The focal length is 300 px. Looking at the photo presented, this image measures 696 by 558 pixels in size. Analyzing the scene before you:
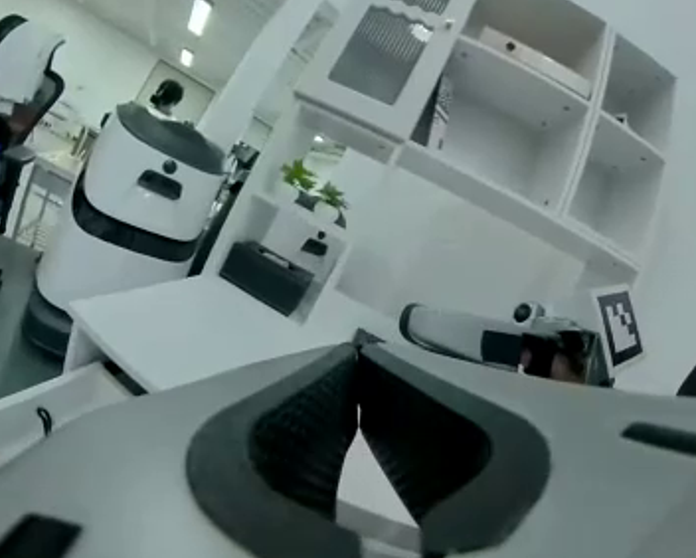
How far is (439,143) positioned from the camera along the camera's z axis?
0.660 metres

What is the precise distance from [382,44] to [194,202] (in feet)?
2.947

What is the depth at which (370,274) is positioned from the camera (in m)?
1.567

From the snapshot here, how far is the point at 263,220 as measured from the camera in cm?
82.2

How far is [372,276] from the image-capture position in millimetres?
1562

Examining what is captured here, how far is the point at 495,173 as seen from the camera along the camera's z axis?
0.803m

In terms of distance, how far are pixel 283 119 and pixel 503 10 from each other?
786mm

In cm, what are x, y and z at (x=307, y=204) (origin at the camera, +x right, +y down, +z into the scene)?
(-9.6, -17.2, 67.9)

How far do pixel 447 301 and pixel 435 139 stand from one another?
0.787m

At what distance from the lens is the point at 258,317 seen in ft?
2.155

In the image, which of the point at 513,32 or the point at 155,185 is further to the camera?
the point at 155,185

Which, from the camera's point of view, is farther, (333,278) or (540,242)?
(540,242)

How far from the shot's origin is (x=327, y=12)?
1.610 m

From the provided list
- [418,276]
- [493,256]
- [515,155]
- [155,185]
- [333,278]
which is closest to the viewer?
[333,278]

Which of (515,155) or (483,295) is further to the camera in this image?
(483,295)

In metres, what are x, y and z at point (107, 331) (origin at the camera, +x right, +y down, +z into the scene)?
(-0.335, 0.091, 0.367)

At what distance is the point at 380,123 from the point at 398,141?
0.057 metres

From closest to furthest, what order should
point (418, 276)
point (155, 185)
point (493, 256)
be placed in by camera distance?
point (155, 185)
point (493, 256)
point (418, 276)

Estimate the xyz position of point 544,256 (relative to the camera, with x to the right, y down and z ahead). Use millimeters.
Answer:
(722, -54, 990)

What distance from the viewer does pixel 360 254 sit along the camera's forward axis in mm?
1622

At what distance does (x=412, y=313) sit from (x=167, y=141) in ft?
3.583

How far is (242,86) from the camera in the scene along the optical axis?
156.2 cm

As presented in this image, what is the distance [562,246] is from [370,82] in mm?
703
